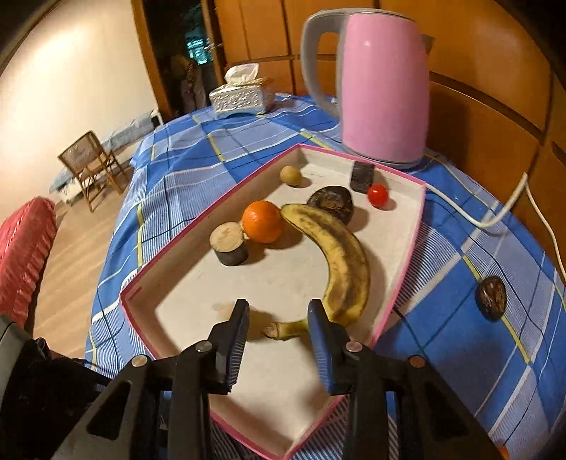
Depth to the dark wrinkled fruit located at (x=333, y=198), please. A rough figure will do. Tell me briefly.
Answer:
Approximately 8 in.
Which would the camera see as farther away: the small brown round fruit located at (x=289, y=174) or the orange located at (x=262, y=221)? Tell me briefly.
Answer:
The farther one is the small brown round fruit.
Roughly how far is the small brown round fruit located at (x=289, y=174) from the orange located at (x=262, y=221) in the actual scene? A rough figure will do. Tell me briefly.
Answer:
That's roughly 4 in.
